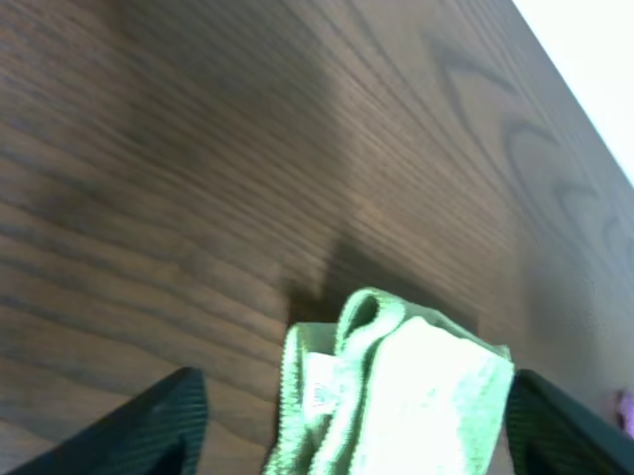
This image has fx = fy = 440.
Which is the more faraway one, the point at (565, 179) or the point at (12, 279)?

The point at (565, 179).

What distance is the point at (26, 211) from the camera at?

144 mm.

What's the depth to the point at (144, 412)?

73 mm.

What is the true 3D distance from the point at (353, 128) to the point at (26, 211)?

148 mm.

